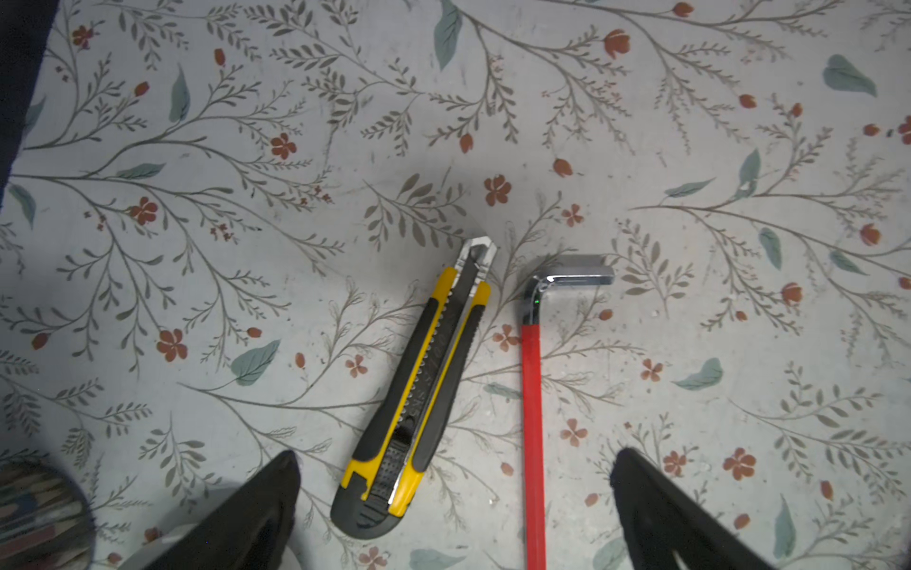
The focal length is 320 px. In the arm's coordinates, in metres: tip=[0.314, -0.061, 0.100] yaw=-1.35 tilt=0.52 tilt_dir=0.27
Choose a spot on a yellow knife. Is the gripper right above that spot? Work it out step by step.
Yellow knife: pixel (423, 390)
Where the gripper would land: (457, 395)
Offset right in the image ≈ -0.018 m
Offset up in the image ≈ 0.003 m
Image right, in the arm's axes = (cos(yaw), sin(yaw)) = (cos(-1.35), sin(-1.35)) = (0.219, -0.976)
Image up, in the arm's axes = (-sin(yaw), cos(yaw)) = (0.976, 0.219)
Move = offset right × image right + offset up × image up = -0.018 × (0.219, -0.976) + 0.003 × (0.976, 0.219) = (-0.001, 0.018) m
Target = tip + move = (0.314, -0.061) + (-0.001, 0.018) = (0.313, -0.043) m
Distance to move = √((-0.001)² + 0.018²) = 0.018 m
Lined up (within 0.02 m)? 0.018 < 0.02, so yes
